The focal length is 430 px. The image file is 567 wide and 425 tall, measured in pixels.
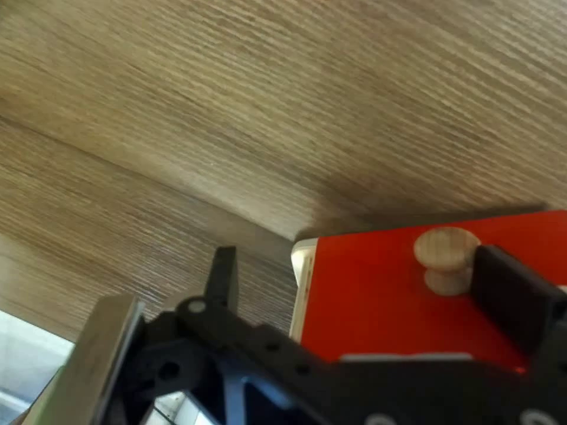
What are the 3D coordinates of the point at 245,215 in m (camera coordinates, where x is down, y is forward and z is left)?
(0.001, 0.238, 0.021)

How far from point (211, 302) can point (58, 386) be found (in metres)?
0.041

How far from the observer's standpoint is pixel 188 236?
253 mm

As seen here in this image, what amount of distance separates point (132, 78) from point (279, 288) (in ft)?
0.461

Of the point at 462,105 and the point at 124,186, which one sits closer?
the point at 462,105

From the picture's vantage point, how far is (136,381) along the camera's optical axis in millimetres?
109

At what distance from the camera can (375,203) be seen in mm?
220

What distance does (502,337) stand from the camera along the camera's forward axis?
0.143m

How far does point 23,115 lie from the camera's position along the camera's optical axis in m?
0.235

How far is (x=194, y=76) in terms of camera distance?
0.206 m

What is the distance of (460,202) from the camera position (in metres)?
0.211

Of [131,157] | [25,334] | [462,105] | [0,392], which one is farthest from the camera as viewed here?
[0,392]

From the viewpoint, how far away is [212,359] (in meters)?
0.101

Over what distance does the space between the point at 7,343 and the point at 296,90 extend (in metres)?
1.643

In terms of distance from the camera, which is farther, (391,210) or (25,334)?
(25,334)

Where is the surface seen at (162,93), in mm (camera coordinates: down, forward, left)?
(-58, 213, 59)

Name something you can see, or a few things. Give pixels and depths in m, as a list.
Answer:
- round wooden knob (447, 251): 0.169 m

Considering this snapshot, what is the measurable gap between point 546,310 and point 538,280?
0.041 ft
